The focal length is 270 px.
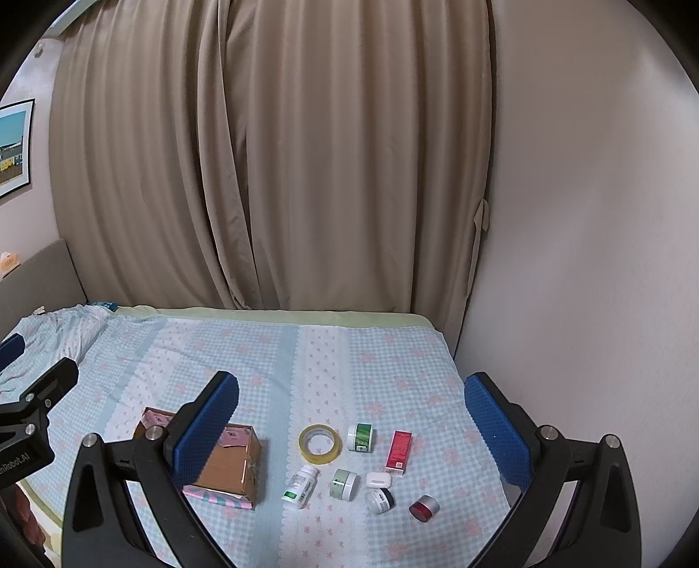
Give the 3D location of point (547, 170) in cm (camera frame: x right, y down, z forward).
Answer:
(58.7, -37.4, 56.6)

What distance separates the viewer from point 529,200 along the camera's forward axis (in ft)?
2.220

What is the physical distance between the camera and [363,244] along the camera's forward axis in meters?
0.963

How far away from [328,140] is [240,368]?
0.804 meters

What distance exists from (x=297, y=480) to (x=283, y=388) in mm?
309

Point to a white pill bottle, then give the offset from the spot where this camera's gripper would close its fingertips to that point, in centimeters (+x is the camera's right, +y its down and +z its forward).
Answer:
[300, 485], offset (-10.6, 37.2, 33.9)

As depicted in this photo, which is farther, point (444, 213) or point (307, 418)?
point (444, 213)

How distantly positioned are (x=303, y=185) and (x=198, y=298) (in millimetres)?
692

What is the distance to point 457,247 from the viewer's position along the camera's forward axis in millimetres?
1028

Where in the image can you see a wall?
(590, 262)

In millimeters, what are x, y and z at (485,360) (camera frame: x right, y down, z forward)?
(546, 255, 958)

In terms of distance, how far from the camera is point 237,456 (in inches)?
20.97

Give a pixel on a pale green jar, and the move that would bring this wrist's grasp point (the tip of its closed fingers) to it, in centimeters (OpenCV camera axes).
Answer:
(343, 483), offset (-1.3, 34.9, 32.7)

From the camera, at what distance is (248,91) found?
667 millimetres

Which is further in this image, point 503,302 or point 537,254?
point 503,302

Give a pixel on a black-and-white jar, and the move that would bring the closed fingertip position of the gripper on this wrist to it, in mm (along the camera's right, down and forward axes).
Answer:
(380,500), offset (63, 380, 299)

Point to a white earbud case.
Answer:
(378, 479)

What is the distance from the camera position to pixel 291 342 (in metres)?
0.925

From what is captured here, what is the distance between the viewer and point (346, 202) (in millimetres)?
889

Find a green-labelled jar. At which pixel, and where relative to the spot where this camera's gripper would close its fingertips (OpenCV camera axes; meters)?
(361,437), offset (0.026, 0.289, 0.429)

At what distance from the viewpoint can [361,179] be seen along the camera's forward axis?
838 millimetres

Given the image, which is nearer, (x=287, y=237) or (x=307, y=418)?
(x=307, y=418)

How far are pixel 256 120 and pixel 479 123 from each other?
81.4 centimetres
